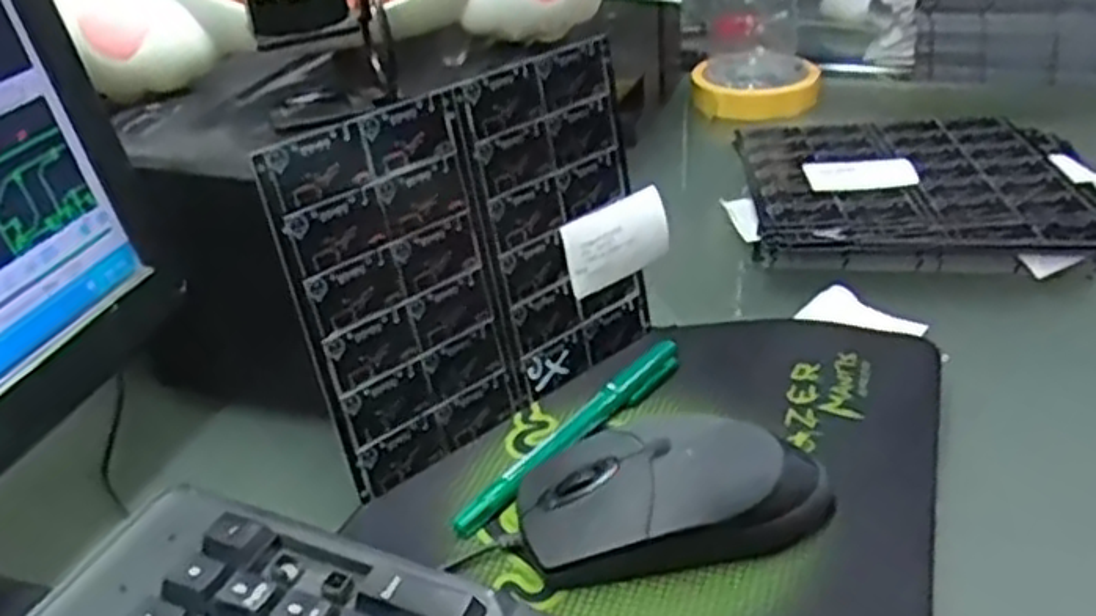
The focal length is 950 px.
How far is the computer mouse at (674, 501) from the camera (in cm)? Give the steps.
Edge pixels: (519, 521), (826, 469)
True size ≈ 10.9 cm
Size in the image = sqrt((826 - 519)^2 + (521 - 469)^2) = 311 px
Distance from the camera = focal length * true size / size in the image = 950 * 10.9 / 311 = 33.3 cm
